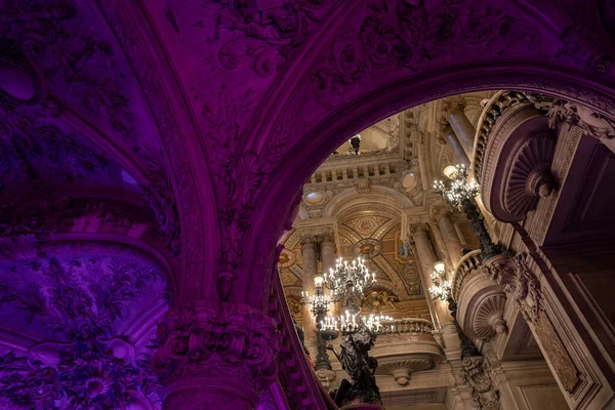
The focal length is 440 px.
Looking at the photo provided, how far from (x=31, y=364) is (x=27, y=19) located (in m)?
4.85

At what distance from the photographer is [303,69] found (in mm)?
4695

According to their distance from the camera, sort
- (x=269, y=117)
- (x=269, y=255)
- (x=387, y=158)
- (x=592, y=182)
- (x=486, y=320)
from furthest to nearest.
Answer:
(x=387, y=158) → (x=486, y=320) → (x=592, y=182) → (x=269, y=117) → (x=269, y=255)

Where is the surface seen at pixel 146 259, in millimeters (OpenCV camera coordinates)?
(-1773, 602, 4883)

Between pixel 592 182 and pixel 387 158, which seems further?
pixel 387 158

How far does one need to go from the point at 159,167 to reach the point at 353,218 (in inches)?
577

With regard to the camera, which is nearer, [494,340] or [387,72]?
[387,72]

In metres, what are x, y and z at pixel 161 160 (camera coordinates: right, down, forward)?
(-1.51, -0.46, 4.61)

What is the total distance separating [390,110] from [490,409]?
8.68 m

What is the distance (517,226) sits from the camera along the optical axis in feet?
23.4

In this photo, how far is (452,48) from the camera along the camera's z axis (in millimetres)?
4688

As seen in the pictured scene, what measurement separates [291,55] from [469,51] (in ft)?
6.15

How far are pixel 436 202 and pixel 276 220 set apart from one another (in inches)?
492

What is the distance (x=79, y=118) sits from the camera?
15.8ft

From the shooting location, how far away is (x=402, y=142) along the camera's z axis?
17531 mm

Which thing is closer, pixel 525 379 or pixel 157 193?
pixel 157 193

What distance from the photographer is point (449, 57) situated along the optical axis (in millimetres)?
4688

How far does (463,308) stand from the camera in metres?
9.71

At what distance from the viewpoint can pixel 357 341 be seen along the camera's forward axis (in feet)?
22.5

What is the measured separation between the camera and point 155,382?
6.69 metres

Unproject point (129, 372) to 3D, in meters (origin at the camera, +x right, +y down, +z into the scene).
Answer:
(-2.63, 2.48, 6.57)

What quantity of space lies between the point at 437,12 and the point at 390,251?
644 inches

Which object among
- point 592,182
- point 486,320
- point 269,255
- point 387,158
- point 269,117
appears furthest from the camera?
point 387,158
